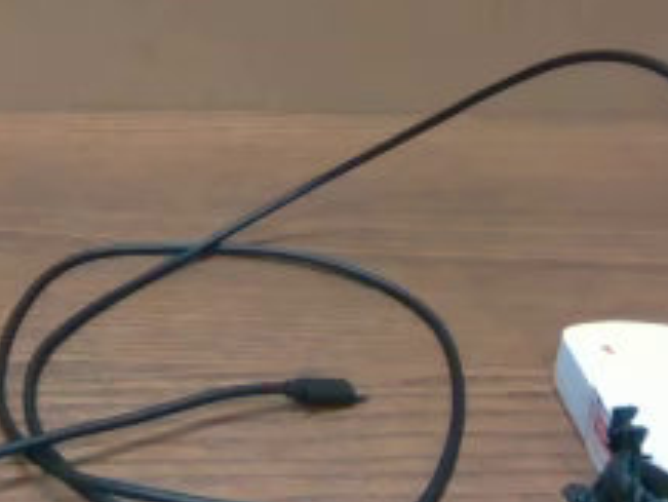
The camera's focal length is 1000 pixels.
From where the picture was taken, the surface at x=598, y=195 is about five hundred eighty-one millimetres away.
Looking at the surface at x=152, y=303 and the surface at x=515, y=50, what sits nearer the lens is the surface at x=152, y=303.
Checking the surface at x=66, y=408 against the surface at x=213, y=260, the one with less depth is the surface at x=66, y=408.
